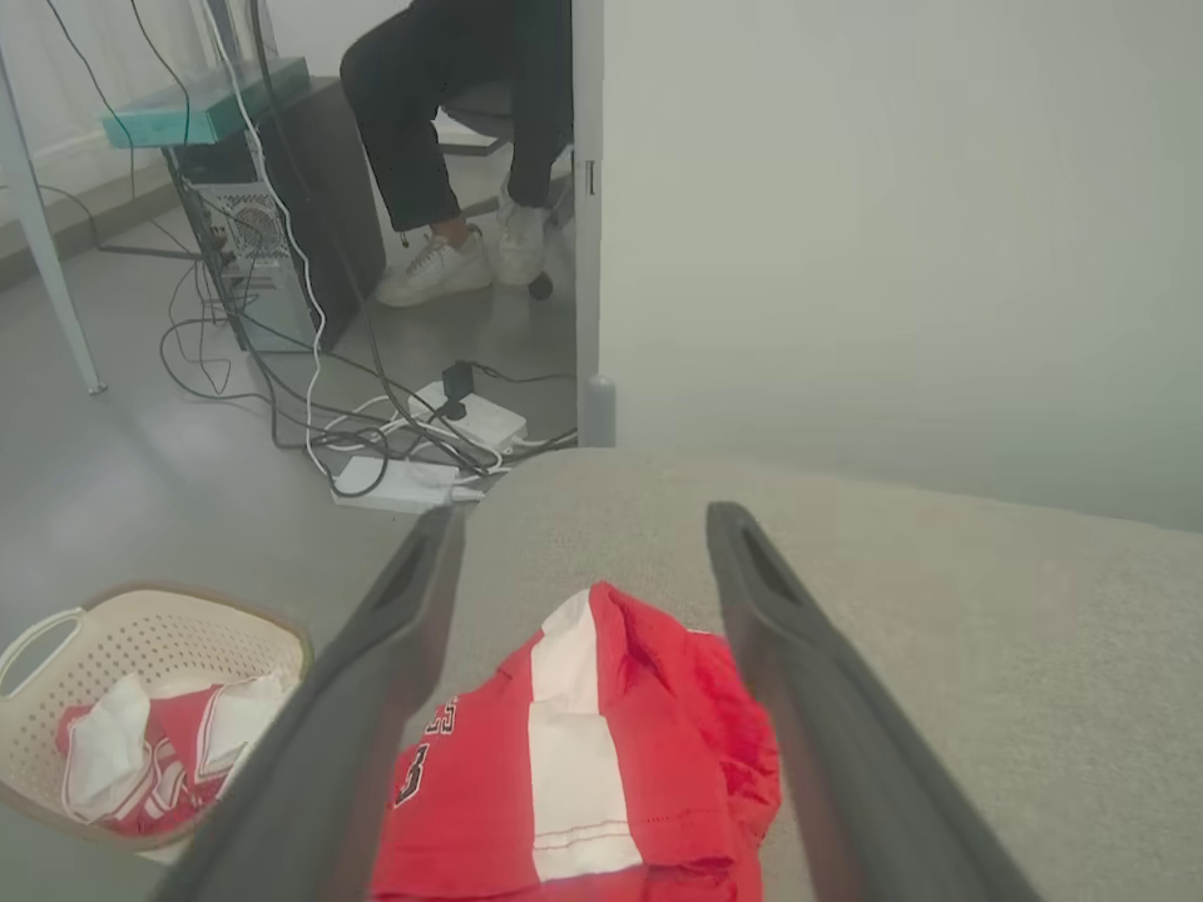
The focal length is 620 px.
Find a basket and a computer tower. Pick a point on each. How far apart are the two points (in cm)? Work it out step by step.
Basket: at (169, 630), depth ≈ 70.0 cm
Computer tower: at (330, 204), depth ≈ 130.8 cm
Gap in the image plane ≈ 76.6 cm
Depth gap = 130.8 - 70.0 = 60.8 cm
Straight-line distance = sqrt(gap in the image plane^2 + depth gap^2) = sqrt(76.6^2 + 60.8^2) = 97.8 cm
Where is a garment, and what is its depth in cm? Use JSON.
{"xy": [587, 787], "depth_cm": 24.7}
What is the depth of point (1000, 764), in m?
0.292
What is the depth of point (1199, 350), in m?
0.590
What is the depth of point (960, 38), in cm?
49.7
